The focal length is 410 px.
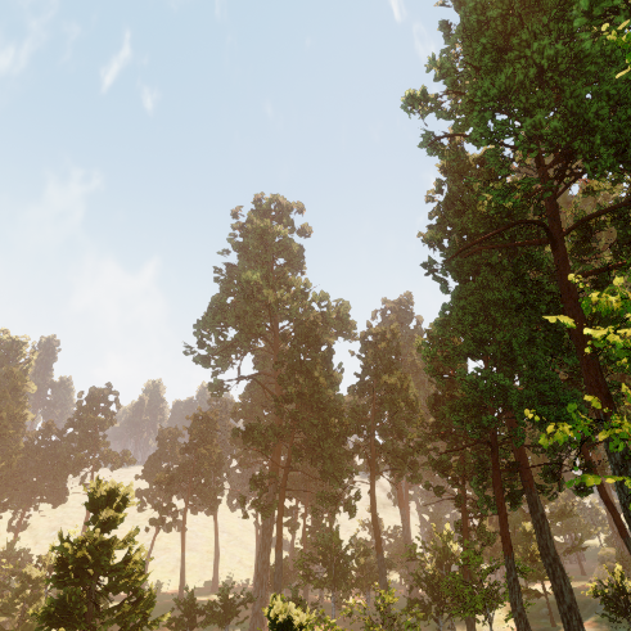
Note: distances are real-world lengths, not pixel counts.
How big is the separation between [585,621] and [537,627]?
13.2 feet

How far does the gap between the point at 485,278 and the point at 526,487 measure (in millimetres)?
12299

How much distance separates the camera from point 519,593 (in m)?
17.5

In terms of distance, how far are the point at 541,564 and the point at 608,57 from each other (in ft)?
126

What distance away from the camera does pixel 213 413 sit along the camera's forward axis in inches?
2297

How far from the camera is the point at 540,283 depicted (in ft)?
79.0

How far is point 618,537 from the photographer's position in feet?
160

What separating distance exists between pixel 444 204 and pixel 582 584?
177ft

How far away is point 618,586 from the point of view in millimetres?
23546

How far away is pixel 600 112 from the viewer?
16.1 meters

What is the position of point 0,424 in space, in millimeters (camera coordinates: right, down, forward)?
(-46236, 16593, 63604)

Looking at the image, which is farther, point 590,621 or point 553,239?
point 590,621

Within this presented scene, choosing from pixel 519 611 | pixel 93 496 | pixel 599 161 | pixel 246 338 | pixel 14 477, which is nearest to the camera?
pixel 599 161

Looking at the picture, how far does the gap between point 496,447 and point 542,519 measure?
175 inches

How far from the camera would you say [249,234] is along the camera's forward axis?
55.6 meters

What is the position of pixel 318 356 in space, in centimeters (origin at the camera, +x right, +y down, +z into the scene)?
(43, 451, 4291)

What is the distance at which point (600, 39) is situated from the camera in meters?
13.4

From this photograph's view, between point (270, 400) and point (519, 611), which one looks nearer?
point (519, 611)

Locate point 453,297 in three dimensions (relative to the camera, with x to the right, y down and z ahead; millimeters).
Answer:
(9023, -1060, 26301)

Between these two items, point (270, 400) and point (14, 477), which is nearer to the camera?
point (270, 400)

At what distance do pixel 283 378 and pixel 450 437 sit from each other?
54.6 feet

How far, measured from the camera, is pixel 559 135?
16.1m

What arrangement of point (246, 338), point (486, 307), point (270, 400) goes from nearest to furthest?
point (486, 307) < point (246, 338) < point (270, 400)
